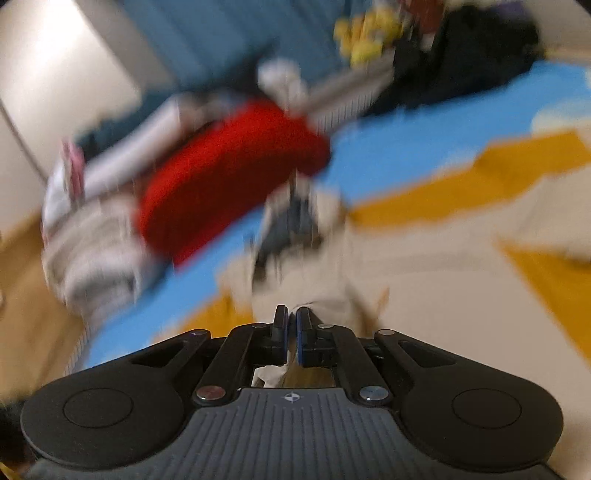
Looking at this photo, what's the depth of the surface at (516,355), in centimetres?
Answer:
Around 15.1 centimetres.
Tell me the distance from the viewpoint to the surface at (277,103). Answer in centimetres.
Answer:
Around 83.1 centimetres.
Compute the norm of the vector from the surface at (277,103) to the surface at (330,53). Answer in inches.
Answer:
Around 43.5 inches.
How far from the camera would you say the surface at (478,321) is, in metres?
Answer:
Around 0.194 metres.
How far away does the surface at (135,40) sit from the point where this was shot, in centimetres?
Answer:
Around 117.8 centimetres.
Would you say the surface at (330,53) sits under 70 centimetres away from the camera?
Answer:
No.
